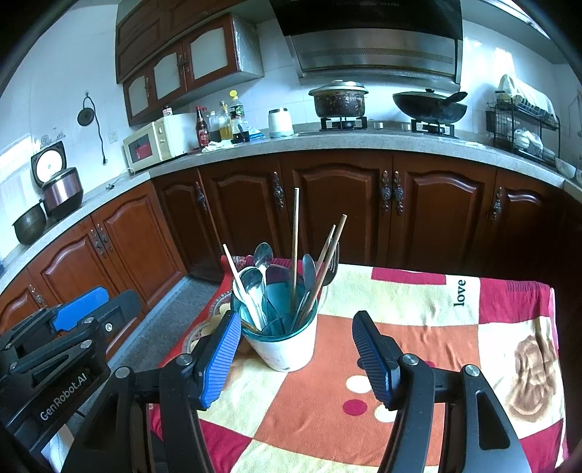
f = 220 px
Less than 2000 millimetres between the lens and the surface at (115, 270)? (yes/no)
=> Yes.
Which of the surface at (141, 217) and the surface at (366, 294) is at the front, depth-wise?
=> surface at (366, 294)
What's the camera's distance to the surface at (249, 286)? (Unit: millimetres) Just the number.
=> 325
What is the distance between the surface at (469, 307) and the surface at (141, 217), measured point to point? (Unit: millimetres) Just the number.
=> 1396
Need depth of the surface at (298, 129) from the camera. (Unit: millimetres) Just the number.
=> 1144
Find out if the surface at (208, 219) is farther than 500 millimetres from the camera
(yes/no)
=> Yes.
